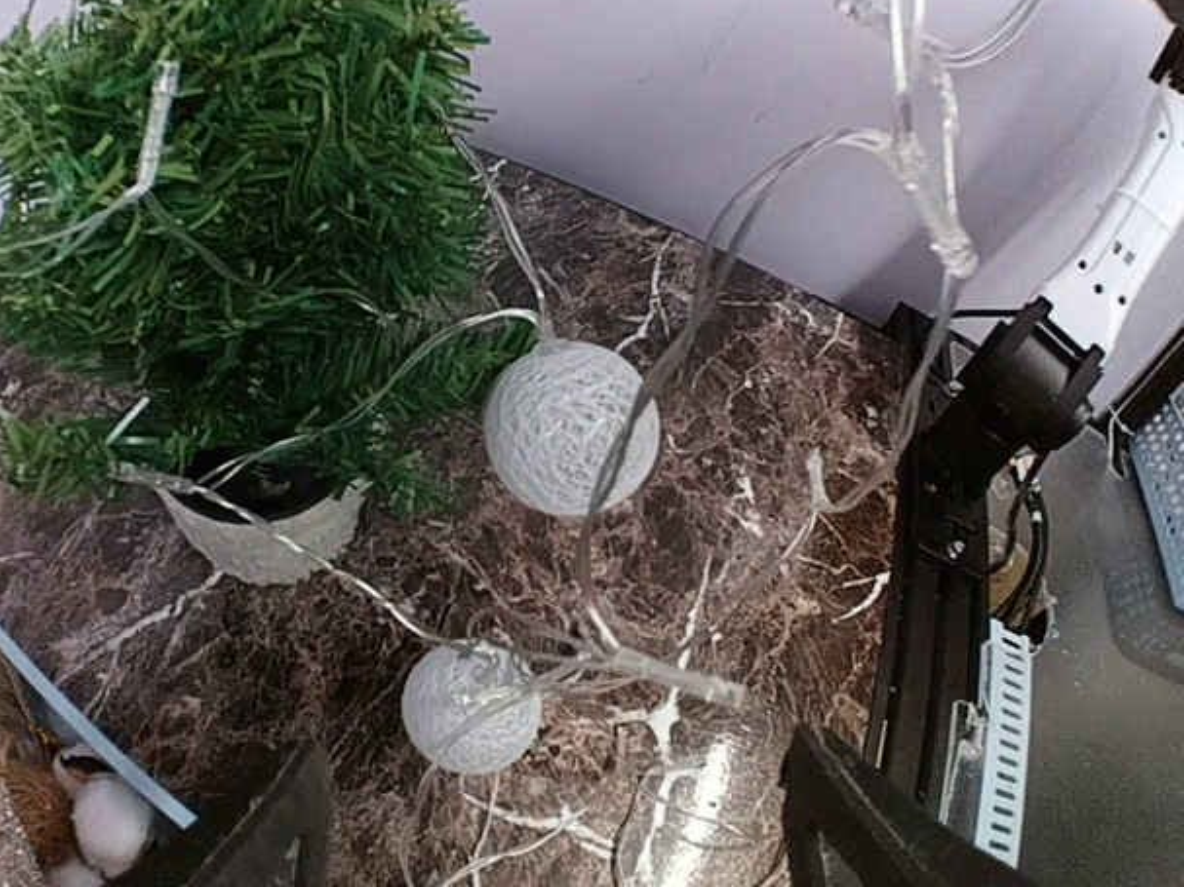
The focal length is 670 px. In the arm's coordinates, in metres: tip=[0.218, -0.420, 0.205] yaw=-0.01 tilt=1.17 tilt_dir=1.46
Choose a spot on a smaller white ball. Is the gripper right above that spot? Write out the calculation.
Smaller white ball: pixel (112, 813)
Going straight down, the gripper lands at: (452, 866)
Gap right in the image ≈ -0.125 m
Gap up in the image ≈ -0.006 m, after correcting for the viewing angle (in raw pixels, the point is above the landing spot)
Image right, in the arm's axes = (cos(yaw), sin(yaw)) = (cos(-0.01), sin(-0.01)) = (1.000, -0.010)
Image up, in the arm's axes = (-sin(yaw), cos(yaw)) = (0.010, 1.000)
Move = gap right * image right + gap up * image up = -0.125 * (1.000, -0.010) + (-0.006) * (0.010, 1.000) = (-0.125, -0.005) m
New position = tip + move = (0.218, -0.420) + (-0.125, -0.005) = (0.093, -0.425) m
Length of the move = sqrt((-0.125)^2 + (-0.005)^2) = 0.125 m
Lined up (within 0.02 m)? 0.125 >= 0.02, so no
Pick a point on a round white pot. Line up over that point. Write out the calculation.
Round white pot: pixel (240, 550)
Going straight down, the gripper lands at: (452, 866)
Gap right in the image ≈ -0.101 m
Gap up in the image ≈ 0.113 m
Image right, in the arm's axes = (cos(yaw), sin(yaw)) = (cos(-0.01), sin(-0.01)) = (1.000, -0.010)
Image up, in the arm's axes = (-sin(yaw), cos(yaw)) = (0.010, 1.000)
Move = gap right * image right + gap up * image up = -0.101 * (1.000, -0.010) + 0.113 * (0.010, 1.000) = (-0.100, 0.114) m
New position = tip + move = (0.218, -0.420) + (-0.100, 0.114) = (0.118, -0.306) m
Length of the move = sqrt((-0.100)^2 + 0.114^2) = 0.152 m
Lined up before the move (within 0.02 m)? 0.152 >= 0.02, so no
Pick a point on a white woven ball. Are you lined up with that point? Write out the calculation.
White woven ball: pixel (453, 687)
Going straight down, the gripper lands at: (452, 866)
Gap right in the image ≈ -0.009 m
Gap up in the image ≈ 0.054 m
Image right, in the arm's axes = (cos(yaw), sin(yaw)) = (cos(-0.01), sin(-0.01)) = (1.000, -0.010)
Image up, in the arm's axes = (-sin(yaw), cos(yaw)) = (0.010, 1.000)
Move = gap right * image right + gap up * image up = -0.009 * (1.000, -0.010) + 0.054 * (0.010, 1.000) = (-0.008, 0.054) m
New position = tip + move = (0.218, -0.420) + (-0.008, 0.054) = (0.210, -0.366) m
Length of the move = sqrt((-0.008)^2 + 0.054^2) = 0.055 m
Lined up (within 0.02 m)? 0.055 >= 0.02, so no
